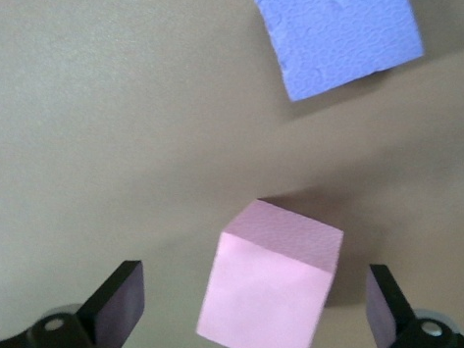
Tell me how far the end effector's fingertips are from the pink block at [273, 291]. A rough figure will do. About 26 millimetres straight-line.
